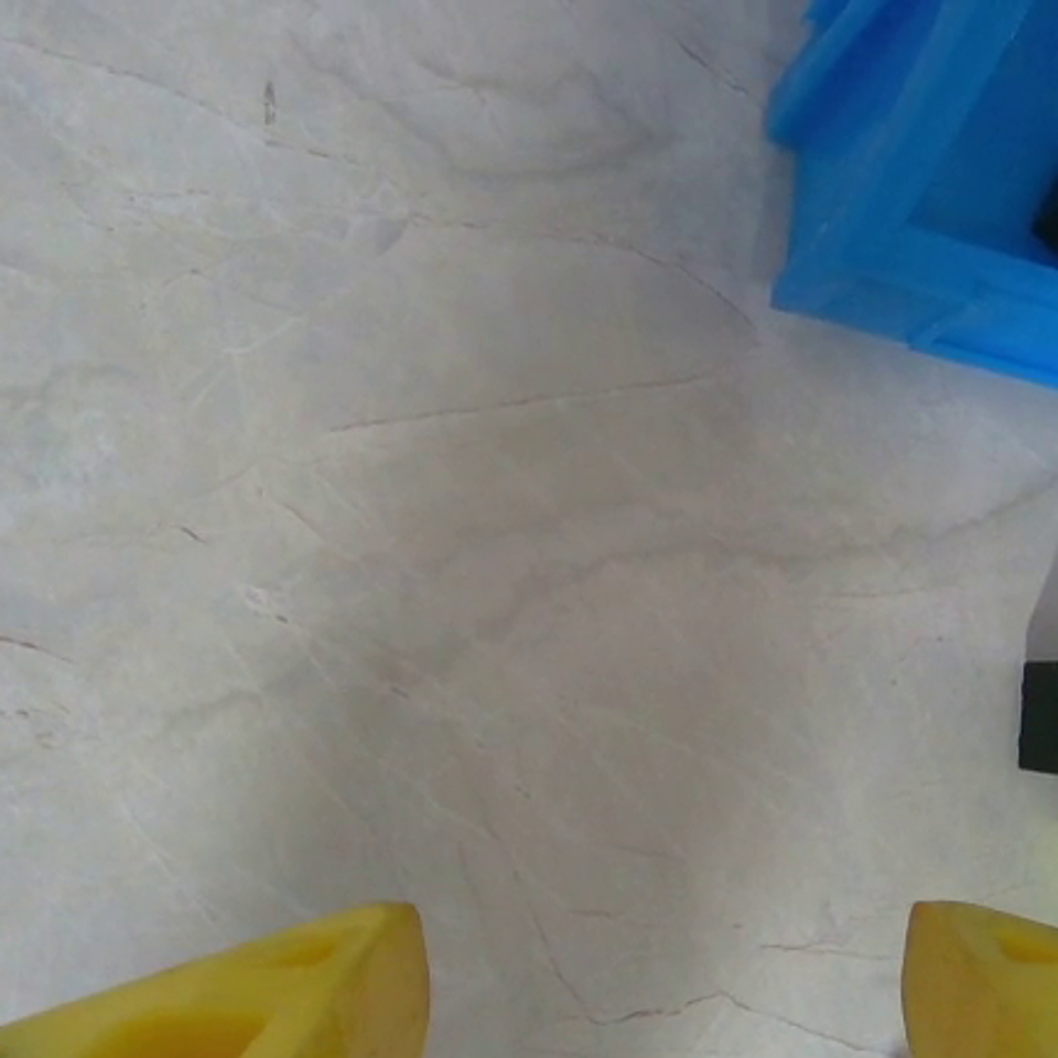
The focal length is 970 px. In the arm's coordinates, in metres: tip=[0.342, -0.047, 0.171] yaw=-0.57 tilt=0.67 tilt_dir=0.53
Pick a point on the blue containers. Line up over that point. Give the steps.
Blue containers: at (941, 283)
Going straight down, the gripper lands at: (450, 815)
Gap right in the image ≈ 0.104 m
Gap up in the image ≈ 0.124 m
Image right, in the arm's axes = (cos(yaw), sin(yaw)) = (cos(-0.57), sin(-0.57)) = (0.842, -0.540)
Image up, in the arm's axes = (-sin(yaw), cos(yaw)) = (0.540, 0.842)
Move = gap right × image right + gap up × image up = 0.104 × (0.842, -0.540) + 0.124 × (0.540, 0.842) = (0.155, 0.048) m
New position = tip + move = (0.342, -0.047) + (0.155, 0.048) = (0.497, 0.001) m
Length of the move = √(0.155² + 0.048²) = 0.162 m
Lined up before moving (within 0.02 m)? 0.162 ≥ 0.02, so no
